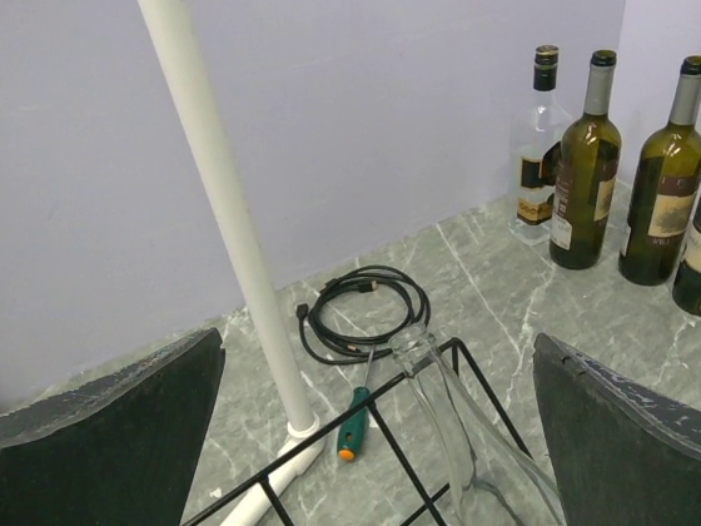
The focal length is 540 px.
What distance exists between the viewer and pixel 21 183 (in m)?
0.608

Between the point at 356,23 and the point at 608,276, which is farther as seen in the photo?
the point at 608,276

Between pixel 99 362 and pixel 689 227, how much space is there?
0.793 m

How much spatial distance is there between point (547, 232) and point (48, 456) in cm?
79.2

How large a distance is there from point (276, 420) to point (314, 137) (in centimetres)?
36.3

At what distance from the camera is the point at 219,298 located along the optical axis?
2.560ft

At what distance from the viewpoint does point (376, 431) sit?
591mm

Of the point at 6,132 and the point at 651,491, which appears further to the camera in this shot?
the point at 6,132

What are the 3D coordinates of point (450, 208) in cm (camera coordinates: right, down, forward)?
(16.7, -9.0, 89.3)

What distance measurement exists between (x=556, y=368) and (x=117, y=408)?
93mm

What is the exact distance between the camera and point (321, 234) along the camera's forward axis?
0.805m

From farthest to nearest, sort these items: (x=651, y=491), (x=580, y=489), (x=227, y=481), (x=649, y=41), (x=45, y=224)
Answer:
(x=649, y=41), (x=45, y=224), (x=227, y=481), (x=580, y=489), (x=651, y=491)

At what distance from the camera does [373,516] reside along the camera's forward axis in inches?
20.19

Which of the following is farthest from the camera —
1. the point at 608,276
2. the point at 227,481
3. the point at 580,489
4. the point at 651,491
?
the point at 608,276

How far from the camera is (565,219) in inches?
27.90

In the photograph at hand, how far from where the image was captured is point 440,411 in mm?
376

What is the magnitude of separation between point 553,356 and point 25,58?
605 millimetres

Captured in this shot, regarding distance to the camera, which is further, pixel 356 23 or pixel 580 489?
pixel 356 23

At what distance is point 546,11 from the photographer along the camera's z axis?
31.09 inches

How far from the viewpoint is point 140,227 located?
684mm

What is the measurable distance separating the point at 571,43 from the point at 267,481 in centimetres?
80.6

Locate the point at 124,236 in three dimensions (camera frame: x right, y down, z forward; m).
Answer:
(-0.272, -0.032, 0.681)

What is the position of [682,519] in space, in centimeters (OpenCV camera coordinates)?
(4.4, 3.4, 6.7)
